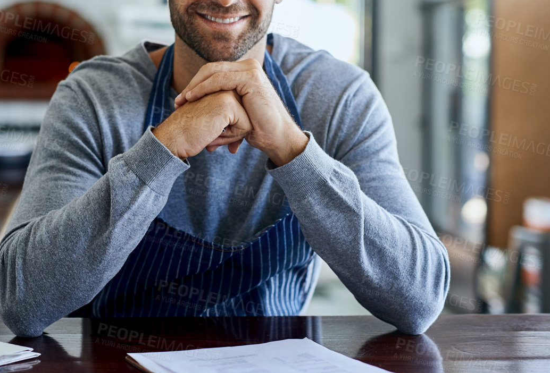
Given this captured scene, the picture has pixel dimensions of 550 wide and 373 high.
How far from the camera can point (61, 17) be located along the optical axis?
4878 millimetres

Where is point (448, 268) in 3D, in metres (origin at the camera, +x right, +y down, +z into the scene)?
(0.26, 0.12, 1.25)

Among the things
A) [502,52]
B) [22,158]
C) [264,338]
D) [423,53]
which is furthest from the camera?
[423,53]

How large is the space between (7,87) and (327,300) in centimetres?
238

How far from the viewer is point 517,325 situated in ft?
3.82

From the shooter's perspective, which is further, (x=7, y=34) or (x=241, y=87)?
(x=7, y=34)

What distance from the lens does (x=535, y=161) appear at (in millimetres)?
4275

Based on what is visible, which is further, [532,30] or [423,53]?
[423,53]

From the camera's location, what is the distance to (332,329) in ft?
3.65

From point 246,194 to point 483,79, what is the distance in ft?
11.4

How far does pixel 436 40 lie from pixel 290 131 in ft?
14.1

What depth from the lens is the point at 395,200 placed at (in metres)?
1.26

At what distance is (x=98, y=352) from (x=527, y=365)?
1.66 feet

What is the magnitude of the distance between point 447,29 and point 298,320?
4.22 m

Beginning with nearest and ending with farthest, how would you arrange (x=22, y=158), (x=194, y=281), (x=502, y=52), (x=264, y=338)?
(x=264, y=338) < (x=194, y=281) < (x=22, y=158) < (x=502, y=52)

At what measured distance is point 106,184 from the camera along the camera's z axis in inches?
41.5

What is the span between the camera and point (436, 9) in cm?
514

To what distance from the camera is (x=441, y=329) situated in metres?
1.15

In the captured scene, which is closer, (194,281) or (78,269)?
(78,269)

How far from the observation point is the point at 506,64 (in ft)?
14.0

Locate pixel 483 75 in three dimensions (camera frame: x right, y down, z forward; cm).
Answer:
(116, -63, 457)

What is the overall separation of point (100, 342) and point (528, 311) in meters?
3.10

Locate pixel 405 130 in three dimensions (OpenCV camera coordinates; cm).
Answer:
(88, -38, 547)
